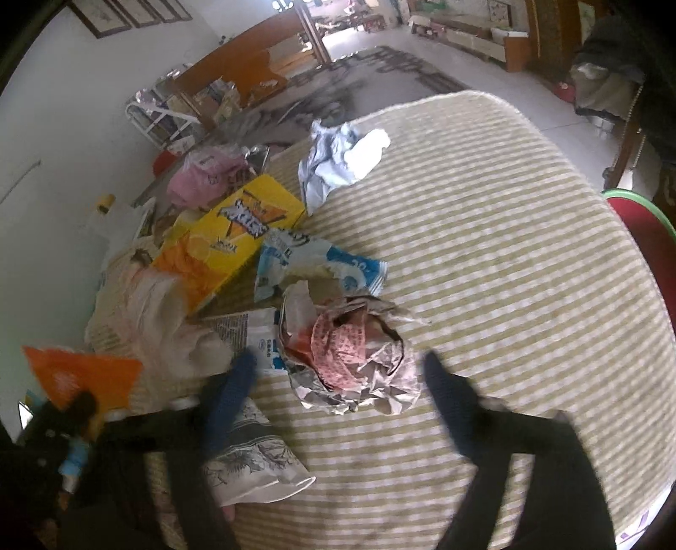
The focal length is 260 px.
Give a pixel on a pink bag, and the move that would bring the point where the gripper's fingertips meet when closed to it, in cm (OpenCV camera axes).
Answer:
[207,174], offset (-14.1, -15.5, 10.6)

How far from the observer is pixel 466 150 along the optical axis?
0.678 ft

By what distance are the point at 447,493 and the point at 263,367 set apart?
14.2cm

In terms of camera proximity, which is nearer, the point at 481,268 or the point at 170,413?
the point at 170,413

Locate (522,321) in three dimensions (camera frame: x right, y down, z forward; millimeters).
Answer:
(121, 24, 138)

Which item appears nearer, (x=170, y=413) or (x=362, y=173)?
(x=170, y=413)

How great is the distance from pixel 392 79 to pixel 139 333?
1.517 feet

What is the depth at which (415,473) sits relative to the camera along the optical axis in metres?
0.126

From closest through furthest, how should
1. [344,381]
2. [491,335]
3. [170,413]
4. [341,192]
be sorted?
[170,413] < [344,381] < [491,335] < [341,192]

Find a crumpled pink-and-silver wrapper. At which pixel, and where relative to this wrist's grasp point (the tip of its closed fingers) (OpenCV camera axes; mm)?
(355, 360), offset (7, -2, -15)

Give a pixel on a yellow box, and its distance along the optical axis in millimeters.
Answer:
(228, 246), 188 millimeters

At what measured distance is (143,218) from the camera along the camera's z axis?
41.6cm

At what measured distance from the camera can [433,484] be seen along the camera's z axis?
0.119 meters

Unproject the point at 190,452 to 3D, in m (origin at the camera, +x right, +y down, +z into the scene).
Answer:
(-0.045, 0.051, 0.058)

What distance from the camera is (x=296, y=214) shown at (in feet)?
0.688

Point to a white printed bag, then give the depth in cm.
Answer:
(254, 461), 13.2 cm

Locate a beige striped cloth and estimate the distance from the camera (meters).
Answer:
(507, 254), 0.158 meters

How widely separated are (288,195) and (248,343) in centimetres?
12.9

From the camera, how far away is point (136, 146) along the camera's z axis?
689 millimetres

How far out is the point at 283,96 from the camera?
44.1 centimetres

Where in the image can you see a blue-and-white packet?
[313, 262]

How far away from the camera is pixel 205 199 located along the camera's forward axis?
24.8 centimetres

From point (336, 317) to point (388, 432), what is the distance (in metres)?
0.091
